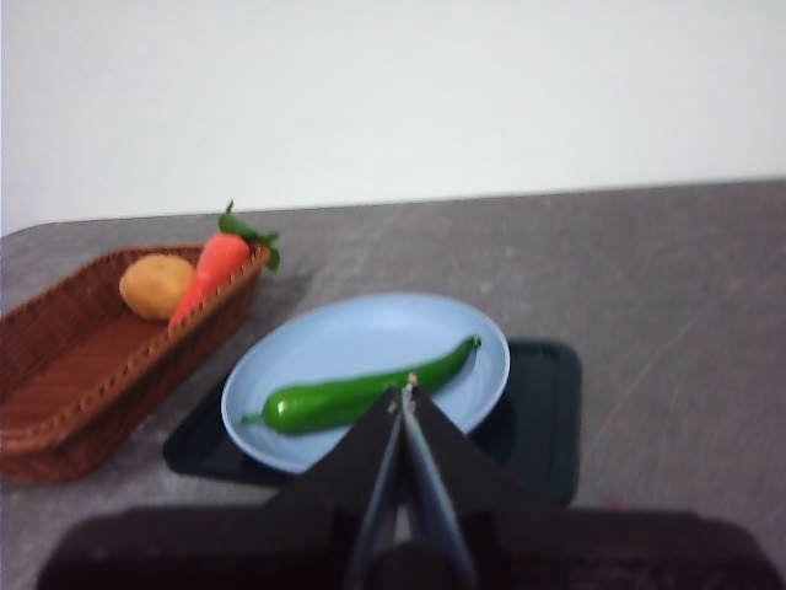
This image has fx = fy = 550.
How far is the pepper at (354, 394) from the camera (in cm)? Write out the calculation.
Real span ≈ 14.4 cm
Edges: (259, 421), (463, 364)
Apparent span = √((463 − 259)² + (421 − 364)²) = 212 px
Depth = focal length × real span / apparent span = 550 × 14.4 / 212 = 37.4 cm
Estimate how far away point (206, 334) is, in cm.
46.5
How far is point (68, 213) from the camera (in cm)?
93.9
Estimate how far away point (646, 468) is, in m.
0.312
